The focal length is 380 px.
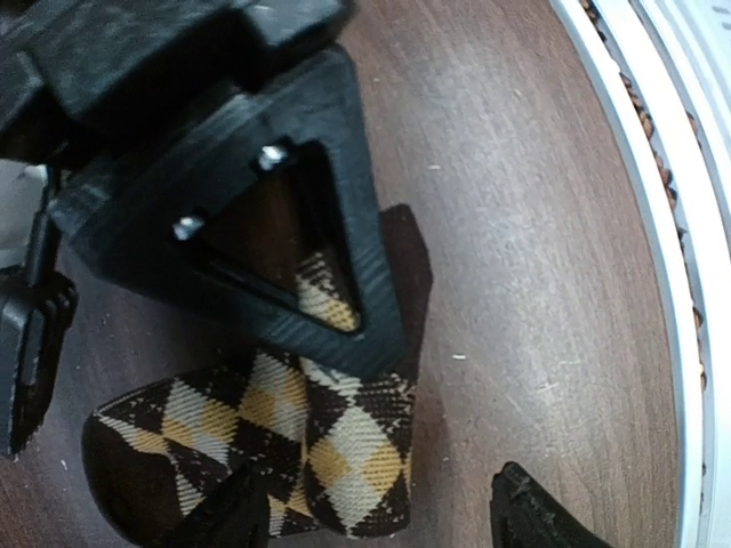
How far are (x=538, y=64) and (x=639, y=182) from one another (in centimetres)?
6.0

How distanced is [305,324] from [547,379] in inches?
3.46

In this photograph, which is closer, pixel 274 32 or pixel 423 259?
pixel 274 32

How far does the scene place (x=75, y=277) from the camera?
137mm

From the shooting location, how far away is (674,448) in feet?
0.394

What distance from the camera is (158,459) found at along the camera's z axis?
4.92 inches

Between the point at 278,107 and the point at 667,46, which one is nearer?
the point at 278,107

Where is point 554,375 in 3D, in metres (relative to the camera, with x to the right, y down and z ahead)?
(0.064, 0.032, 0.124)

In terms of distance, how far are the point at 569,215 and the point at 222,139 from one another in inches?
4.50

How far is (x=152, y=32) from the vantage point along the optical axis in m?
0.039

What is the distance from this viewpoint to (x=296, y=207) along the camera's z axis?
13.0 centimetres

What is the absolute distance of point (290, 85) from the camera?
2.50 inches

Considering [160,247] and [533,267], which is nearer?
[160,247]

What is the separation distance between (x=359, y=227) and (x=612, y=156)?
107mm

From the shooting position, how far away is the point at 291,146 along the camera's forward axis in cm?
7.0

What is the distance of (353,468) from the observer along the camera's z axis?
3.87 inches

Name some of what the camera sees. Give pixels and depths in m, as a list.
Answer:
- long dark brown argyle socks [332,446]: 0.100 m
- brown wooden table [525,228]: 0.125 m

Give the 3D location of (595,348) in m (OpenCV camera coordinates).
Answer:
(0.080, 0.023, 0.123)
